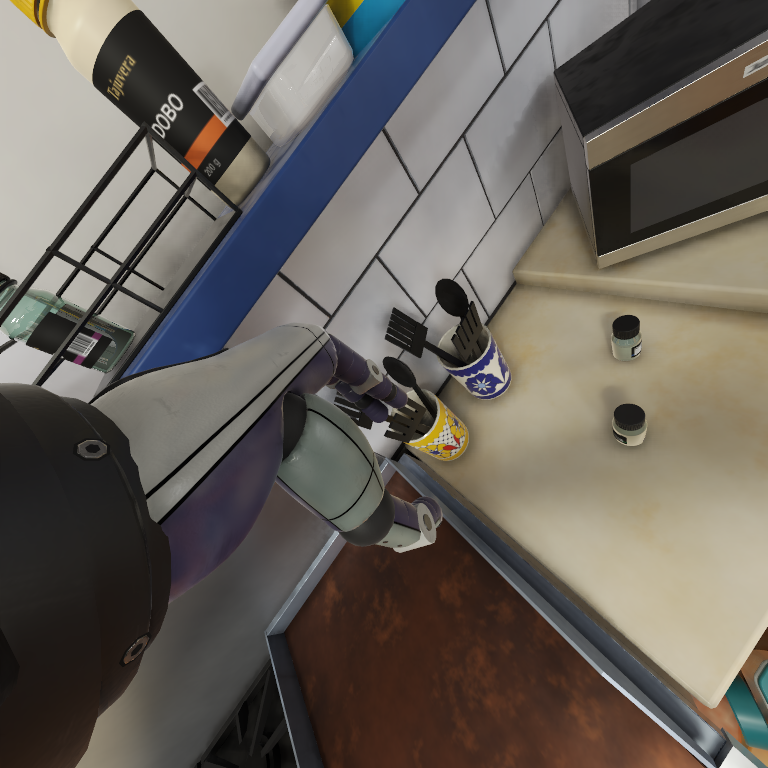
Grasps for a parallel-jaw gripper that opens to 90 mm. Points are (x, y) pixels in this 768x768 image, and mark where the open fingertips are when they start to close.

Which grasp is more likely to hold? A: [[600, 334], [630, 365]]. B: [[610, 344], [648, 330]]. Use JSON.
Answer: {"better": "B", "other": "slips"}

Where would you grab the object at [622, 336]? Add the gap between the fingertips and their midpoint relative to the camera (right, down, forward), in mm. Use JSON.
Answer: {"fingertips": [[606, 335], [647, 331]], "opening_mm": 58, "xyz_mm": [448, -93, 521]}

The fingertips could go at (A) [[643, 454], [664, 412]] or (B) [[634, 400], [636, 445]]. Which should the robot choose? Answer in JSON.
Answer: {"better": "B", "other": "slips"}

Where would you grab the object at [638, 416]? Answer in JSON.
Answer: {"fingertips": [[606, 420], [653, 423]]}

